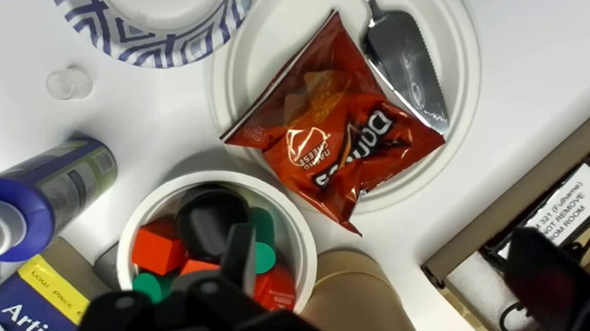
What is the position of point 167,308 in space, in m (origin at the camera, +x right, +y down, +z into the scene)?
(-0.031, 0.035, 0.113)

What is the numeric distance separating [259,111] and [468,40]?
0.589 ft

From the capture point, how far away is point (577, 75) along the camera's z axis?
413 mm

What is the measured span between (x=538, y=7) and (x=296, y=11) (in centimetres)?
20.1

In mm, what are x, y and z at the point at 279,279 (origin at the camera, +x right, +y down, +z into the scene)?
(-13, 91, 373)

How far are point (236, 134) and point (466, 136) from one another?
19.9 cm

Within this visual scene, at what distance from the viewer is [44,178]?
0.282 m

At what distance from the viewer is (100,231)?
16.43 inches

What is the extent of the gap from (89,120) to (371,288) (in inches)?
10.62

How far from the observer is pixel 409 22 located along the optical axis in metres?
0.389

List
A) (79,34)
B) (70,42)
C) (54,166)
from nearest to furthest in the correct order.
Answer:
(54,166), (79,34), (70,42)

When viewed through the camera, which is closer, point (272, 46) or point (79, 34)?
point (79, 34)

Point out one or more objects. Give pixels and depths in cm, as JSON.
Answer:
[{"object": "white bowl", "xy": [207, 177], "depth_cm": 34.9}]

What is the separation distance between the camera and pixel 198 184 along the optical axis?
35.4cm

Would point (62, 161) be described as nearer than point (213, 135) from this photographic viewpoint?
Yes

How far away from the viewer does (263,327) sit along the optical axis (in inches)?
3.59

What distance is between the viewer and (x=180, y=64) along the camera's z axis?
35.5 centimetres

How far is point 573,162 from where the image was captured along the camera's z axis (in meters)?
0.395
